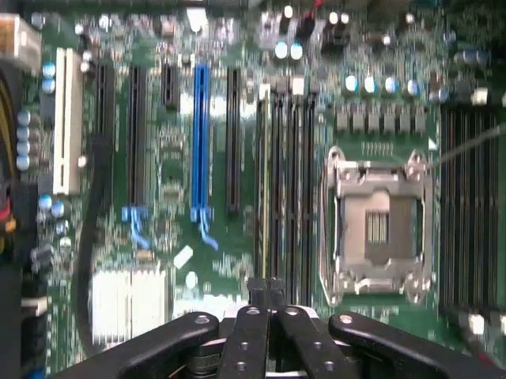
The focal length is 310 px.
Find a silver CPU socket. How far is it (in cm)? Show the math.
Location: (375, 203)
Edge pixels: (375, 162), (375, 293)
Size in pixels = 293 - 162 = 131 px
Actual size ~ 8.5 cm
Depth = focal length * actual size / size in pixels = 310 * 8.5 / 131 = 20.1 cm
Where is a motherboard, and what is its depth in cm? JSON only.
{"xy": [206, 150], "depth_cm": 20.1}
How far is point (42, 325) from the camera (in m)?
0.193
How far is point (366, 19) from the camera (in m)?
0.207
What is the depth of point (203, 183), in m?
0.195
